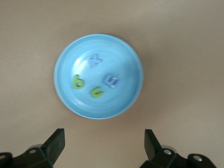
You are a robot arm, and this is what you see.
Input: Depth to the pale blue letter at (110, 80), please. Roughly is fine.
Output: ~0.34 metres
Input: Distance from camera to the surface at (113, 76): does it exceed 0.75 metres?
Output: no
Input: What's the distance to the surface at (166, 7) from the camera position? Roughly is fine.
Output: ~0.32 metres
